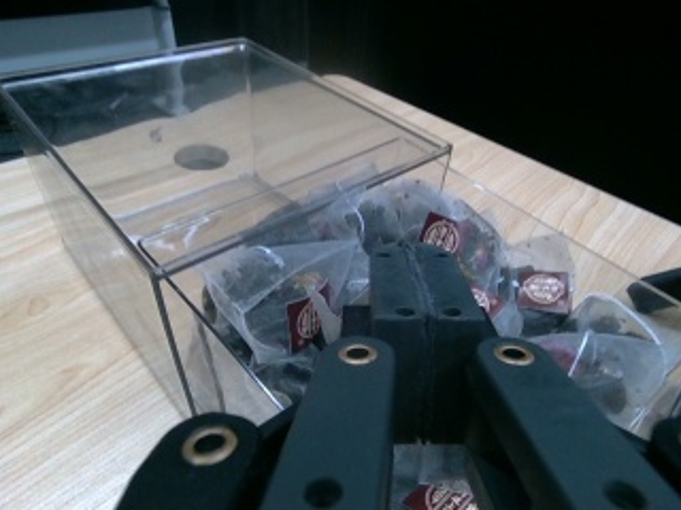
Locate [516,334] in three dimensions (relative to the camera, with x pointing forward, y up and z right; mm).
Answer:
(154, -27, 60)

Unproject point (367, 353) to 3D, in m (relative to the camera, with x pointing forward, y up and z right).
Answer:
(0.074, -0.016, 0.004)

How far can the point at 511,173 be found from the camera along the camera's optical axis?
43.9 centimetres

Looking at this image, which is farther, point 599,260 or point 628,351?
point 599,260

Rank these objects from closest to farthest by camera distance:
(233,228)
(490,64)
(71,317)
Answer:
(233,228) < (71,317) < (490,64)

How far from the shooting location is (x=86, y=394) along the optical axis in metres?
0.238

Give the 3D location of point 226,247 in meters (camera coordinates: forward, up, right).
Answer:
(0.164, 0.003, -0.040)

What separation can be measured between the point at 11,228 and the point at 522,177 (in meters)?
0.419

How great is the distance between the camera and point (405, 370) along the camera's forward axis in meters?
0.082

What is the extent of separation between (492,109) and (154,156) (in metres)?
0.895

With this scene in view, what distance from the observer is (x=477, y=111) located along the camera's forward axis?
1.078 m

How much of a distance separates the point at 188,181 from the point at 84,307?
0.124 metres

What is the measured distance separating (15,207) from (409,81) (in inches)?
43.51

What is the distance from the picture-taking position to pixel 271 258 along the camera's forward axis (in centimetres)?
15.9

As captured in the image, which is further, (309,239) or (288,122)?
(288,122)

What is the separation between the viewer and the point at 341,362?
0.232ft

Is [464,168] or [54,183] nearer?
[54,183]

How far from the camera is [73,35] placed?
1.483 m

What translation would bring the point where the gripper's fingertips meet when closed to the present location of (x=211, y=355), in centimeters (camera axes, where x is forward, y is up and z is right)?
(4.2, -2.6, -5.7)

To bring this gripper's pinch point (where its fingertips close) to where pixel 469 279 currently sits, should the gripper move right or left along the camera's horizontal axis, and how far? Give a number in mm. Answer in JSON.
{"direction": "right", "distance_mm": 37}

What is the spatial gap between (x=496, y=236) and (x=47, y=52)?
170.1 centimetres

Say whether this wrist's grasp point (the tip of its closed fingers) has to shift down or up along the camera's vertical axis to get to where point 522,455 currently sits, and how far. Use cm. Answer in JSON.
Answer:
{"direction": "down", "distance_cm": 1.7}

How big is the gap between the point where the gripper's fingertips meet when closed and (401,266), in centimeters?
0.7

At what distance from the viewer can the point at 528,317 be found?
187mm

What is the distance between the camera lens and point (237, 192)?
1.236 ft

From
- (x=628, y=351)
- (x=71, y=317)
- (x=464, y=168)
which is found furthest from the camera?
(x=464, y=168)

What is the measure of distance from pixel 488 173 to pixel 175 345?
0.349m
